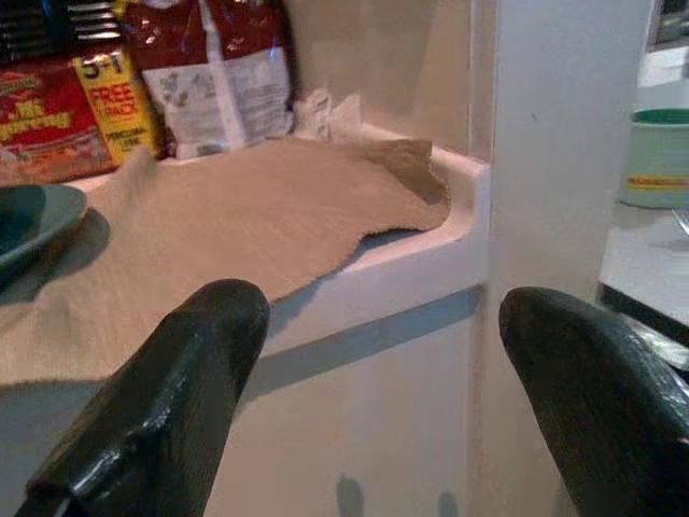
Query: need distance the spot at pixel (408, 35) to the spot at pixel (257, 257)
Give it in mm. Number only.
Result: 164
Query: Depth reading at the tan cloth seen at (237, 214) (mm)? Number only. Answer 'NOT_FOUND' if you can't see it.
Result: 304
